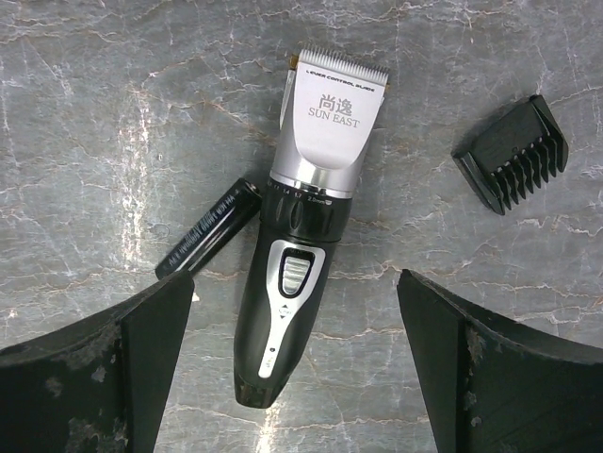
(1) Which has the lower depth value, the spot at (515,262) or the spot at (532,107)?
Solution: The spot at (532,107).
(2) Given the spot at (37,349) and the spot at (572,302), return the one closer to the camera.
Solution: The spot at (37,349).
(3) What's the camera's distance to the spot at (158,102)?
Solution: Roughly 17.5 cm.
(4) How far back from the lens is the spot at (478,21)?
Solution: Roughly 17.5 cm.
